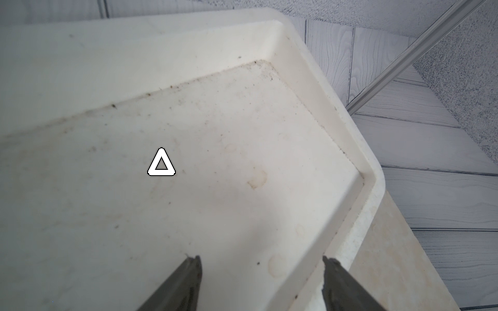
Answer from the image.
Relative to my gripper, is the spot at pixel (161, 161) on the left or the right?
left

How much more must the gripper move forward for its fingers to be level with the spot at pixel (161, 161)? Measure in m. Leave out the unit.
0.044

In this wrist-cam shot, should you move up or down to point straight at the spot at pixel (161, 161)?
up

